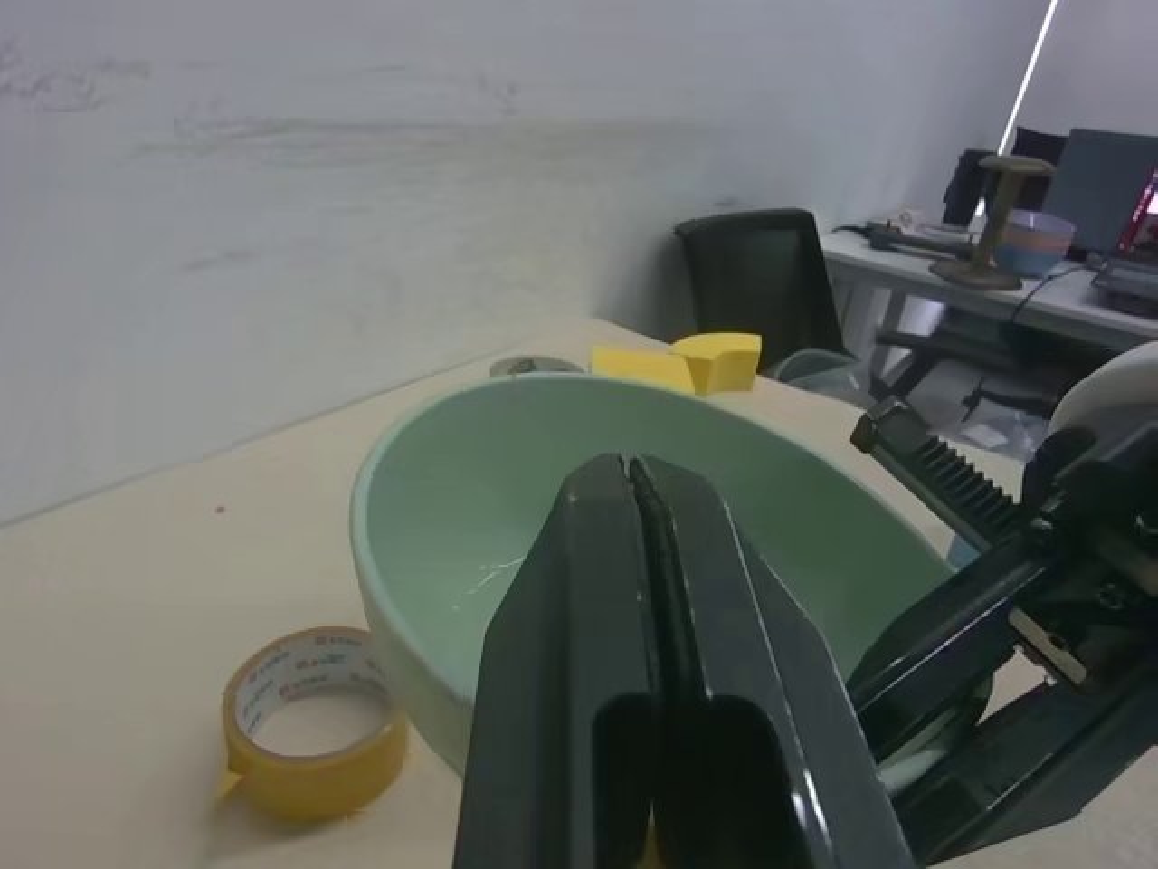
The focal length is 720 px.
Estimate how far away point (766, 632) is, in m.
0.064
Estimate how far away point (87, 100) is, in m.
0.397
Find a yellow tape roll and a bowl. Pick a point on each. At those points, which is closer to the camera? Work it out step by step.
Yellow tape roll: pixel (319, 659), depth ~ 33.8 cm
Bowl: pixel (456, 487), depth ~ 19.0 cm
Comparison: 19.0 < 33.8
Closer to the camera: bowl
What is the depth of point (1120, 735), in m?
0.119
